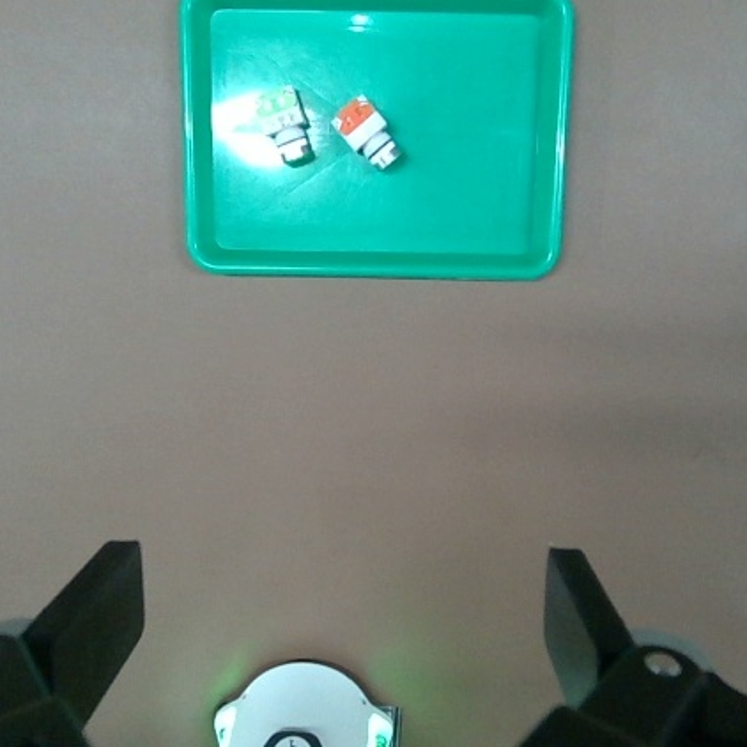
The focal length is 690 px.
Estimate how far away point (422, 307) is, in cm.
65.1
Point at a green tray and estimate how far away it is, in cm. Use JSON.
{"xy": [462, 61], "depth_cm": 60.9}
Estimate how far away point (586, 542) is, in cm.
69.5
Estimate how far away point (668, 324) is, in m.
0.654
